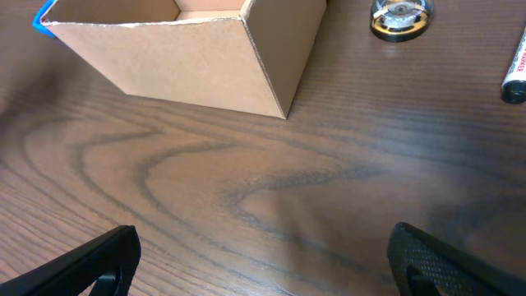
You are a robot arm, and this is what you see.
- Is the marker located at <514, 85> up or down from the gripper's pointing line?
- Up.
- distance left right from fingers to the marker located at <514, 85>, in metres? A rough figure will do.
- 0.16 metres right.
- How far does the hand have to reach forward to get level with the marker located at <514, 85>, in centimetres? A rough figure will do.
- Approx. 10 centimetres.
